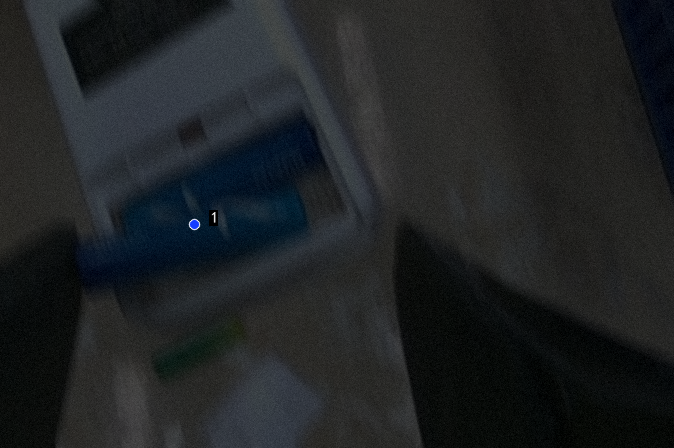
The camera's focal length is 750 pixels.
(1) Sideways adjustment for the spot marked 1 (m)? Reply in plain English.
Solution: Should be 0.008 meters left.
